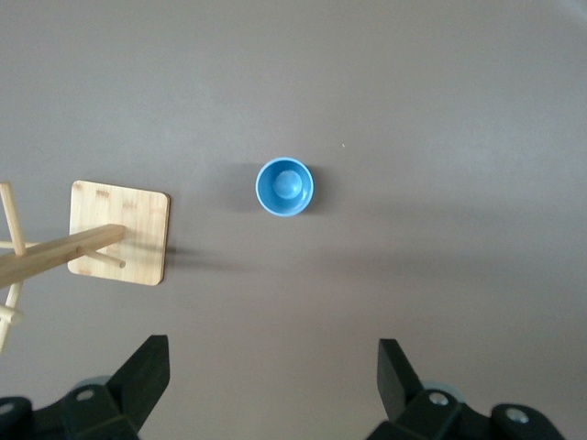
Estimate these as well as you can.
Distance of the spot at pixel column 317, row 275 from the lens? About 24.0 inches.
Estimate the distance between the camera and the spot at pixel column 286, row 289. Close to 24.2 inches.
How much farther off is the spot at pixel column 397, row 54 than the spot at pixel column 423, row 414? It's 18.1 inches deeper.
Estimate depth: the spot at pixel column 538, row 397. Roughly 25.1 inches from the viewpoint.
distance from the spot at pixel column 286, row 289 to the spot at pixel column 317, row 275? Best guess: 2.3 inches.
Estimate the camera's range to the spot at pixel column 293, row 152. Estimated at 22.9 inches.
